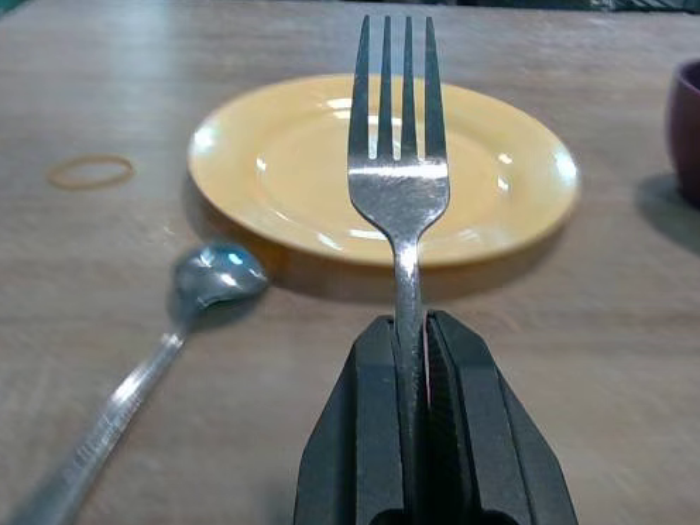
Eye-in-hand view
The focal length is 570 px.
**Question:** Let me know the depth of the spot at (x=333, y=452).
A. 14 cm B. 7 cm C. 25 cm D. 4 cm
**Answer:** B

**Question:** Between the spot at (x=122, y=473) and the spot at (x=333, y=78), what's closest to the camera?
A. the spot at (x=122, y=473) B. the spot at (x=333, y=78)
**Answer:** A

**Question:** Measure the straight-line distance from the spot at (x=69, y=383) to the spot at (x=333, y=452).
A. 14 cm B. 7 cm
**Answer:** A

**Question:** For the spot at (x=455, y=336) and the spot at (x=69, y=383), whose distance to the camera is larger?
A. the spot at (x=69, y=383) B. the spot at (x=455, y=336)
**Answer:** A

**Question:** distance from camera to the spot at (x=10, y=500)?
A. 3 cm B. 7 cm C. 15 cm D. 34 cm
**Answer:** C

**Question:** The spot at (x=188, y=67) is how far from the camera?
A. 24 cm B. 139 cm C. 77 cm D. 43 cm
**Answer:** D

